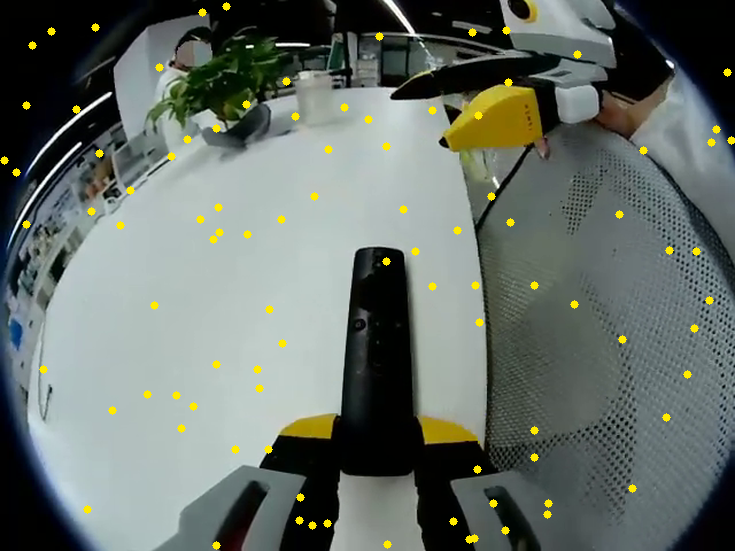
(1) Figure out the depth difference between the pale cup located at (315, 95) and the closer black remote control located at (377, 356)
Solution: 24.2 cm.
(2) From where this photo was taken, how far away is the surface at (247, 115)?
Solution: 39.9 cm.
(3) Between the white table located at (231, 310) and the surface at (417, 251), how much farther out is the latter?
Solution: 3.3 cm.
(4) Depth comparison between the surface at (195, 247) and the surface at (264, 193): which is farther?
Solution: The surface at (264, 193).
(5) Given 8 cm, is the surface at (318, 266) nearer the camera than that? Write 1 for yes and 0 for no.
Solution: 0
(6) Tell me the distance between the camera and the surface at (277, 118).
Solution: 55.3 cm.
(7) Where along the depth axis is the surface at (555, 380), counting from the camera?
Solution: 11.8 cm.
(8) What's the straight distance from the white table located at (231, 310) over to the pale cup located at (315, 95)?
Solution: 48.7 cm.
